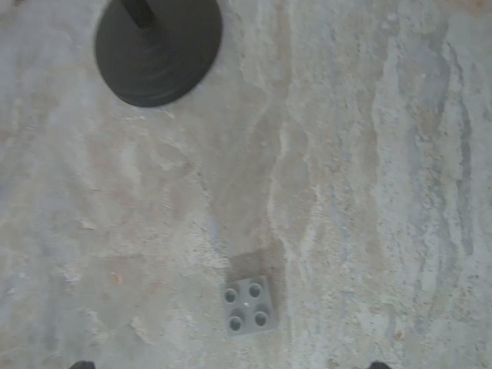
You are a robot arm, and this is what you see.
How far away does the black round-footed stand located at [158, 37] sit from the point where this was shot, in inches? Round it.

10 inches

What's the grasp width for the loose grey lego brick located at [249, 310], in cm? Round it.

3 centimetres

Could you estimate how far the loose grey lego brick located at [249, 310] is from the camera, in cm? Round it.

19 centimetres

